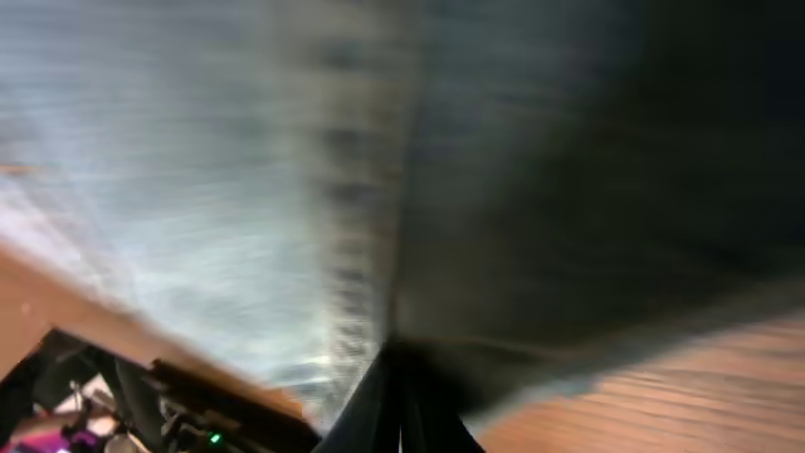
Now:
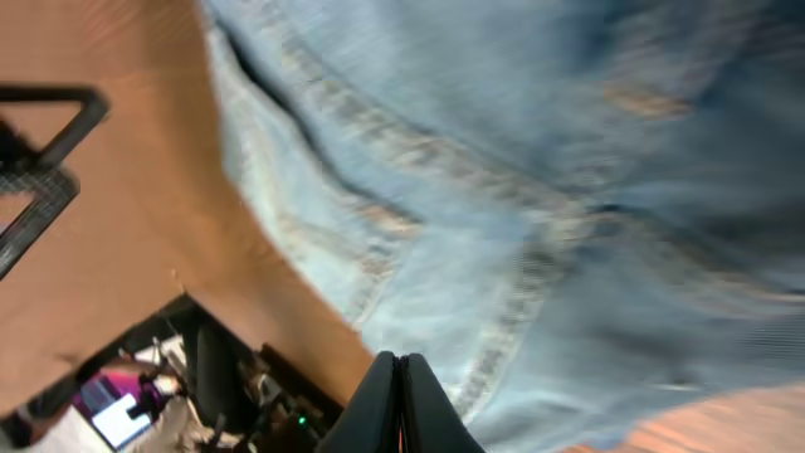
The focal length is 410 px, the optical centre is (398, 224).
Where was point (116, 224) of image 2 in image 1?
out of view
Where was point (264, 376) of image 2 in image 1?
[163, 399]
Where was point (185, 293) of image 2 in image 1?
[54, 329]
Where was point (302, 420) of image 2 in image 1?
[216, 438]
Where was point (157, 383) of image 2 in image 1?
[90, 427]
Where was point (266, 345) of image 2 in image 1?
[157, 360]
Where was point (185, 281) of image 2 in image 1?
[47, 317]
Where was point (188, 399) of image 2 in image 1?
[129, 434]
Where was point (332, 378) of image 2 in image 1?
[237, 378]
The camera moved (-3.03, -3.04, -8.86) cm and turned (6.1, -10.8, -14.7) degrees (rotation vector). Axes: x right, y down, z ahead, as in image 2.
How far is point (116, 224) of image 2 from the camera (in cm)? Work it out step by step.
Match in image 1: out of view, so can't triangulate
Estimated depth ~ 77.7 cm
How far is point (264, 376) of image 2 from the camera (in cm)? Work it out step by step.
Match in image 1: (163, 399)
Lens distortion: small
With the camera's turn undone = (163, 399) rotated by (-6.1, 10.8, 14.7) degrees = (210, 379)
Disparity in x = 210 - 264 = -54 px
Pixels from centre = 210 - 398 = -188 px
Depth = (focal length * move right - pixels from centre * move ahead) / disparity = (410 * (-3.03) - (-188) * (-8.86)) / (-54) = (-1242.3 - 1665.68) / (-54) = -2907.98 / (-54) = 53.9 cm
